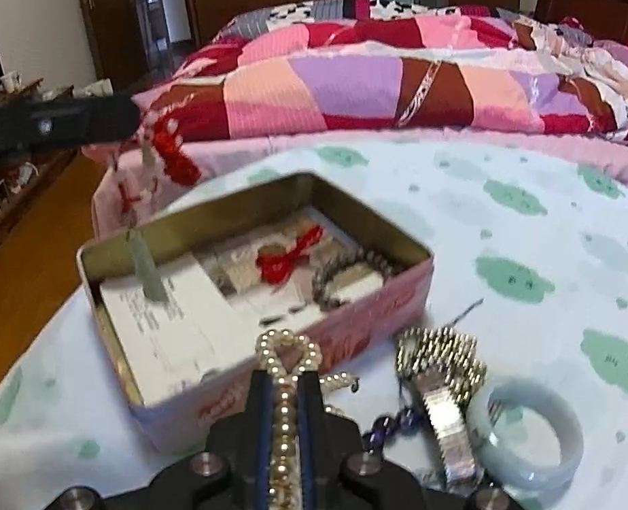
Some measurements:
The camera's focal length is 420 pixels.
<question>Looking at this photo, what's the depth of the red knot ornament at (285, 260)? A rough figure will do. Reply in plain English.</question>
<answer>Looking through the camera, the red knot ornament at (285, 260) is about 12 inches away.</answer>
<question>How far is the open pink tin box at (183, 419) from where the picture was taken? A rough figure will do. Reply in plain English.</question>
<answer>The open pink tin box at (183, 419) sits 7 inches from the camera.</answer>
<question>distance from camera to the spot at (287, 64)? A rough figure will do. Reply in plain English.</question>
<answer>Looking through the camera, the spot at (287, 64) is about 36 inches away.</answer>
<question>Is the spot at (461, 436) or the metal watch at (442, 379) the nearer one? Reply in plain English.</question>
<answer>Of the spot at (461, 436) and the metal watch at (442, 379), the lower depth value goes to the spot at (461, 436).</answer>
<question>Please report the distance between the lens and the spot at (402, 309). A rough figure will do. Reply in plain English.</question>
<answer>In camera coordinates, the spot at (402, 309) has a depth of 10 inches.</answer>
